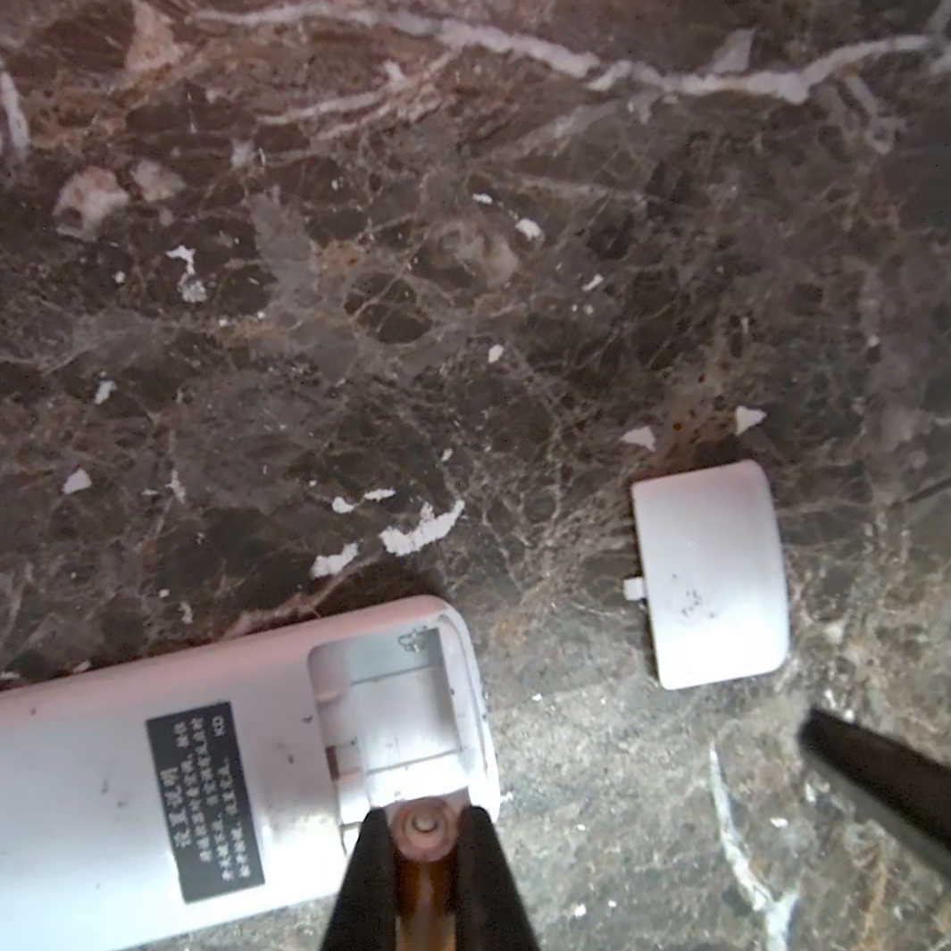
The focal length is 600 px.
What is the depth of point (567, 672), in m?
0.149
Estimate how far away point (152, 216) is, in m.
0.136
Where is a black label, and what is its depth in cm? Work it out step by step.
Pixel: (196, 750)
Edge pixels: (187, 710), (225, 893)
Size in pixels = √((225 - 187)² + (893 - 710)²) = 187 px
Physical size ≈ 3.7 cm
Distance from the camera = focal length · physical size / size in pixels = 600 · 3.7 / 187 = 11.9 cm
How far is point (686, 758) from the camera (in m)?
0.153
